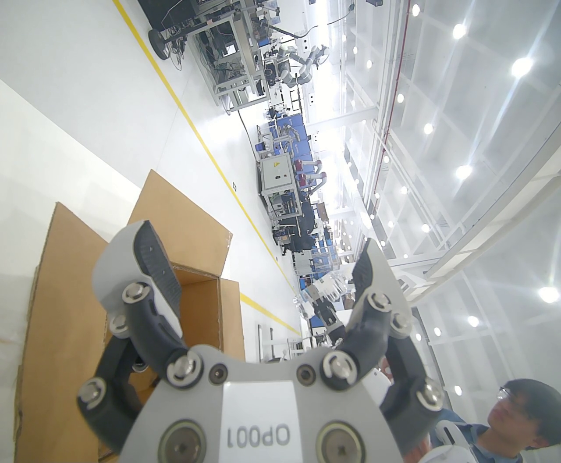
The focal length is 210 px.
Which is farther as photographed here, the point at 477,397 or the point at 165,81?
the point at 477,397

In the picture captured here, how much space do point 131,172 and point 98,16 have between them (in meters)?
1.06

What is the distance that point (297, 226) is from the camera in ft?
17.29

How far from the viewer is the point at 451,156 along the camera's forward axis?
4628 mm

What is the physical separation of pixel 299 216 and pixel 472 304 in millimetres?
5175

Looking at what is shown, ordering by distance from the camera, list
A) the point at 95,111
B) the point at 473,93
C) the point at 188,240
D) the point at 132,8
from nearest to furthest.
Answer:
the point at 188,240
the point at 95,111
the point at 132,8
the point at 473,93

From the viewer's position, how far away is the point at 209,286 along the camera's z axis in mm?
517

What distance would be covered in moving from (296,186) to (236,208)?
1936 mm

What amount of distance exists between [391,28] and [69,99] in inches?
268.19

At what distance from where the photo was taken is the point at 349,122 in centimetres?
660.7

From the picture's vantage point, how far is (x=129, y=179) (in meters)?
1.31

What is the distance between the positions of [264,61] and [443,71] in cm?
389.1

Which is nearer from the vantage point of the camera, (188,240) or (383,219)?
(188,240)

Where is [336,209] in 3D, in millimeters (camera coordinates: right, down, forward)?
(2488, -660, 7406)

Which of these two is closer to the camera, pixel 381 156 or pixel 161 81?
pixel 161 81

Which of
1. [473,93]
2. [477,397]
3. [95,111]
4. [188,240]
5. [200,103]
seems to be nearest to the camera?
[188,240]

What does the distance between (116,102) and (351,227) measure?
731.9 cm

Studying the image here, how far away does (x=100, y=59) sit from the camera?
1.20 m

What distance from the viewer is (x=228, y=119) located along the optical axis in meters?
3.69

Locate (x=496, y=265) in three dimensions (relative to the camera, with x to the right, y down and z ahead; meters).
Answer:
(5.251, 0.870, 4.410)

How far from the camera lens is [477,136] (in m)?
3.91

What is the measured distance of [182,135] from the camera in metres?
2.04

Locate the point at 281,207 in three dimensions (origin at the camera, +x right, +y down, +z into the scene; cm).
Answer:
(35.9, -49.8, 502.8)
